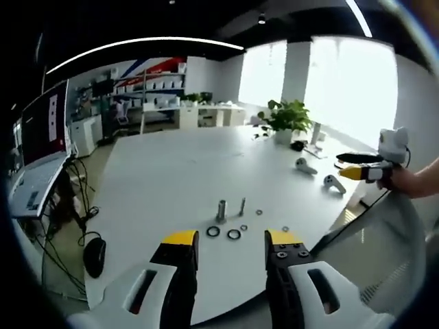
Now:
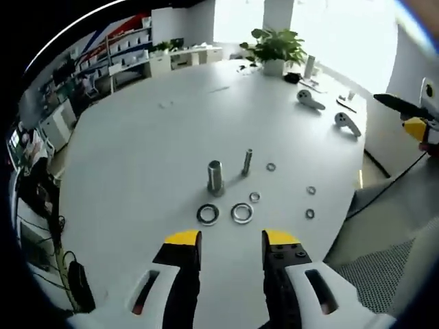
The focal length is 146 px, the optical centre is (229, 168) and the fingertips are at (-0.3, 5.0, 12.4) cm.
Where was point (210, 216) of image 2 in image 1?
[215, 233]
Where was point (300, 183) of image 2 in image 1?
[279, 224]
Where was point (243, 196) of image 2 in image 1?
[236, 226]
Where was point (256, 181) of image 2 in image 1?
[246, 219]
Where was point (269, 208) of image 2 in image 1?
[253, 235]
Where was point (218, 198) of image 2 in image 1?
[221, 224]
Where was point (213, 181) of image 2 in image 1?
[220, 212]
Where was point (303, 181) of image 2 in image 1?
[281, 223]
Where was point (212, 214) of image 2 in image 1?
[216, 232]
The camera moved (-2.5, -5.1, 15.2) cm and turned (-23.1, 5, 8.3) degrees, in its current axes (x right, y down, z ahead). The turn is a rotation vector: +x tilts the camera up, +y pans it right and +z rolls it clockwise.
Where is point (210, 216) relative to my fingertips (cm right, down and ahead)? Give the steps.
In image 1: (215, 233)
Lens distortion: too large to triangulate
Depth by eye ≈ 21.5 cm
Right of the camera ≈ -2.9 cm
Down from the camera ≈ 7.5 cm
Offset = (right, down, depth) - fingertips = (-2.9, 7.5, 21.5) - (-0.3, 5.0, 12.4) = (-2.6, 2.5, 9.1) cm
Would closing now pinch that exact spot? no
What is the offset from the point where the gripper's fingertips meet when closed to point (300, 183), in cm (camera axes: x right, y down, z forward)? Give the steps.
In image 1: (279, 224)
Lens distortion: small
Without the rotation = (279, 224) rotated by (23.1, -5, -8.3) degrees = (265, 156)
Shift in x = 265 - 300 = -35 px
Pixels from centre = 265 - 229 = 36 px
Depth = (focal length · move right - pixels from centre · move ahead) / shift = (146 · (-2.5) - 36 · 15.2) / (-35) = (-365 - 547.2) / (-35) = -912.2 / (-35) = 26.1 cm
Right of the camera ≈ 14.0 cm
Down from the camera ≈ 3.0 cm
Offset = (right, down, depth) - fingertips = (14.0, 3.0, 26.1) - (-0.3, 5.0, 12.4) = (14.3, -2.0, 13.7) cm
Would closing now pinch that exact spot? no
